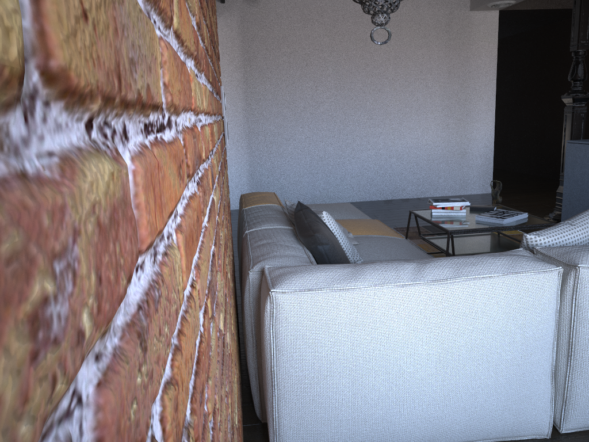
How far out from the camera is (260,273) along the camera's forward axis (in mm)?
1921

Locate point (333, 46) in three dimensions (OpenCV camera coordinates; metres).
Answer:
(0.50, -2.27, 6.52)

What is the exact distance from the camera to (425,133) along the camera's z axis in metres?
6.90

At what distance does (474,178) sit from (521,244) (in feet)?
17.4

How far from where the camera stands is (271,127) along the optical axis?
664 cm

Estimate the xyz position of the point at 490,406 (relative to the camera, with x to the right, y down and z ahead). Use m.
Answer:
(0.68, 0.63, 1.76)

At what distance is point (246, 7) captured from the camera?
20.7 ft

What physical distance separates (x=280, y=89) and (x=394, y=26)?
5.49 ft

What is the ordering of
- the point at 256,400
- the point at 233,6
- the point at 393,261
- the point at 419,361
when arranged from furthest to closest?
the point at 233,6 > the point at 256,400 > the point at 393,261 > the point at 419,361

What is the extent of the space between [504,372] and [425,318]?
343mm

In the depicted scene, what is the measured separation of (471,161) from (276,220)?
5061 mm

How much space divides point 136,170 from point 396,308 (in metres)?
1.54

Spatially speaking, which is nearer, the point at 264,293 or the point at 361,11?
the point at 264,293

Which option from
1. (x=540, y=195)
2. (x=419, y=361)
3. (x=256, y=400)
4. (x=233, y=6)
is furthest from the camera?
(x=540, y=195)

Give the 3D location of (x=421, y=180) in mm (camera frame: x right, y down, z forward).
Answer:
(1754, -604, 7021)

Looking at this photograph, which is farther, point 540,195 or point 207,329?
point 540,195

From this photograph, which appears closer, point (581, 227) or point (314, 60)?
point (581, 227)

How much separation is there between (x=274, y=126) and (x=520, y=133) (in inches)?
194

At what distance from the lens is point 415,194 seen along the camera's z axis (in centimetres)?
705

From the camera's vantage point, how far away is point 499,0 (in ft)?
19.8

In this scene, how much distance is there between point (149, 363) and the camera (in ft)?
0.71

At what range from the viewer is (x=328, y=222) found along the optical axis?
2.52 m

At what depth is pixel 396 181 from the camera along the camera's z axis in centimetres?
698
